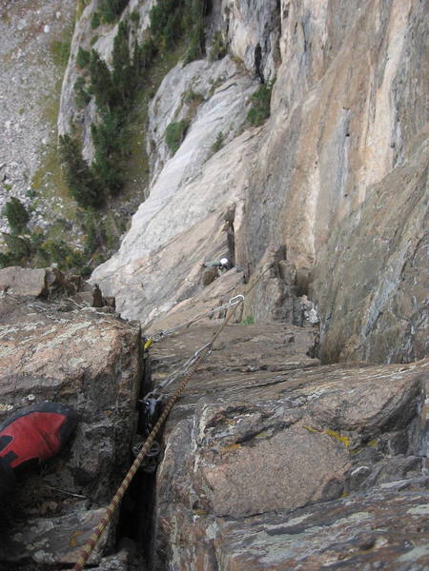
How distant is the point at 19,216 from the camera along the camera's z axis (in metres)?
43.8

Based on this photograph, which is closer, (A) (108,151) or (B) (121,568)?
(B) (121,568)

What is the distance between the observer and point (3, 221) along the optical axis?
45.6m

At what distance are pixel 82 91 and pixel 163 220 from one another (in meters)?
32.6

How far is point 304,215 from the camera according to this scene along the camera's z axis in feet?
40.1

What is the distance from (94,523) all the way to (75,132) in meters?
50.4

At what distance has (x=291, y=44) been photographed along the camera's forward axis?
1827cm

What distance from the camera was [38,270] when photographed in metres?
8.51

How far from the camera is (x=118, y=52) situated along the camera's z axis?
46094 millimetres

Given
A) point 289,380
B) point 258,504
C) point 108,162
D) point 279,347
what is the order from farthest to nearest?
point 108,162, point 279,347, point 289,380, point 258,504

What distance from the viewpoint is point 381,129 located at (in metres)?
8.92

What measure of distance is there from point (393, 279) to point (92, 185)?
1560 inches

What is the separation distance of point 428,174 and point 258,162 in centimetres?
1122

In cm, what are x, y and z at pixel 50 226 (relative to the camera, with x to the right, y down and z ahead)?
(-1634, -582, 4450)

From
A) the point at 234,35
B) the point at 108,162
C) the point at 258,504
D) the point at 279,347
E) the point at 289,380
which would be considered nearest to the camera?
the point at 258,504

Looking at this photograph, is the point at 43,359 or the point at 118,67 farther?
the point at 118,67

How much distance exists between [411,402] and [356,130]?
7.84 m

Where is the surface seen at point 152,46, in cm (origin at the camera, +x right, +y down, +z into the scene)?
(-640, -2457, 4591)

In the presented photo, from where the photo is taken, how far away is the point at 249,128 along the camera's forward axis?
77.6ft

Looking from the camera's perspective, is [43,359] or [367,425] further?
[43,359]

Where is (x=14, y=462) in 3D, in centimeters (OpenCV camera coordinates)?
(-177, 156, 396)

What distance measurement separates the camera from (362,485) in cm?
328

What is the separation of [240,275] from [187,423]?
10356 mm
